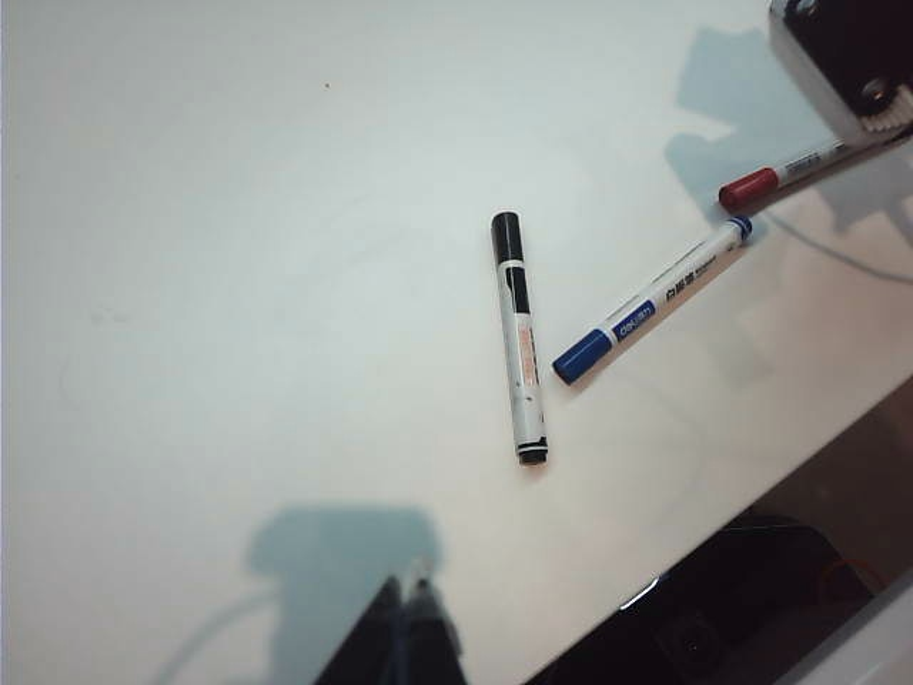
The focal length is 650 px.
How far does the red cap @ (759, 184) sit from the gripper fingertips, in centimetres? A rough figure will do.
Approximately 37 centimetres
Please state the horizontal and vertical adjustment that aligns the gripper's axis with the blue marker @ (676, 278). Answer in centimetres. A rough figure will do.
12 centimetres right; 6 centimetres down
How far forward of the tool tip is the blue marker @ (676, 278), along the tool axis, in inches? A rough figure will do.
Approximately 11 inches
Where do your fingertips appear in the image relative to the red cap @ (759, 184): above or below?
Below
